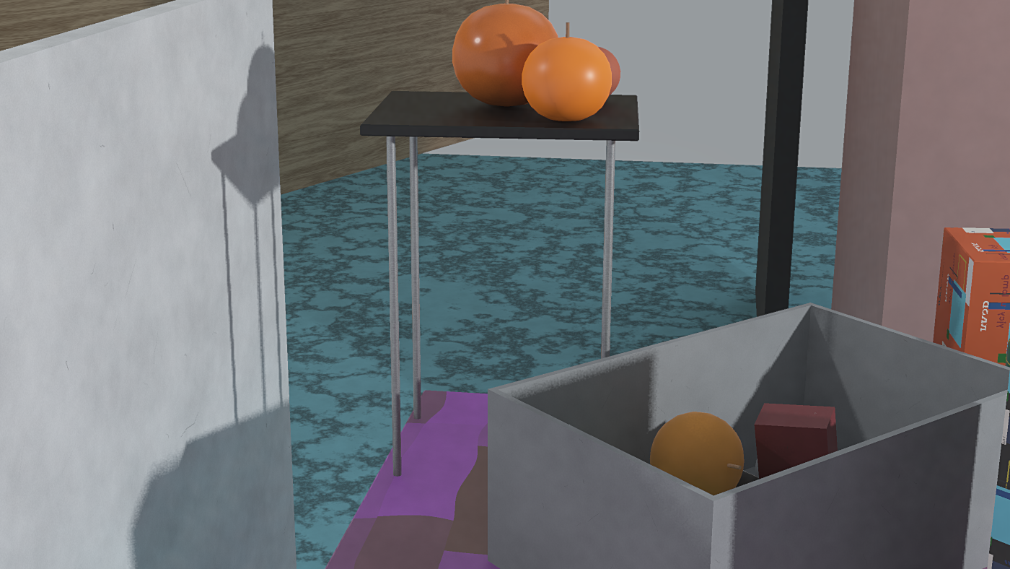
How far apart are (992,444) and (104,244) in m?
0.563

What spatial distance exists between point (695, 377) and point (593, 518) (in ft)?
0.671

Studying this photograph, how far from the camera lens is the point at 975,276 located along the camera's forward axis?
3.390 ft

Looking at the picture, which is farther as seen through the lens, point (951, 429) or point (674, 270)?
point (674, 270)

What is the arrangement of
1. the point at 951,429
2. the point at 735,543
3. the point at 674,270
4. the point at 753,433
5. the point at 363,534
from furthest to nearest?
1. the point at 674,270
2. the point at 753,433
3. the point at 363,534
4. the point at 951,429
5. the point at 735,543

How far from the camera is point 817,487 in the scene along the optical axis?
0.808 metres

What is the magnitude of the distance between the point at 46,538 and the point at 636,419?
0.395m

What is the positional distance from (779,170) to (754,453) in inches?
82.07

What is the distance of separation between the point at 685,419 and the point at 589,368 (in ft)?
0.234

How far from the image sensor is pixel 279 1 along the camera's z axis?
479.6 centimetres

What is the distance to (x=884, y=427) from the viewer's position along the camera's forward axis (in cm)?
104.0

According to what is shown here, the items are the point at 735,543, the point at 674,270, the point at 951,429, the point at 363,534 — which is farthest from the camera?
the point at 674,270

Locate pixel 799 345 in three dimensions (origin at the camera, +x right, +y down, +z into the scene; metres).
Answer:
(0.220, 0.046, 1.079)

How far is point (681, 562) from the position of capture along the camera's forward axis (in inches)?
30.98

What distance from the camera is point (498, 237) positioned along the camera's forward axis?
14.555ft

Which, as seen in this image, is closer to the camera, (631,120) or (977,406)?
(977,406)

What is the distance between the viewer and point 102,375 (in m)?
0.875

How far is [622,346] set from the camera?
11.465ft

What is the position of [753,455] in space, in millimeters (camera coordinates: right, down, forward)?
(185, 128, 1078)

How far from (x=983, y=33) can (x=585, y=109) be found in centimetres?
109.3

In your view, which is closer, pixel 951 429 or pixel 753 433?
pixel 951 429

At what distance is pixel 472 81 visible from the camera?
1.023m

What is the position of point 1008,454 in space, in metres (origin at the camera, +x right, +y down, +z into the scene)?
(0.256, 0.086, 0.734)
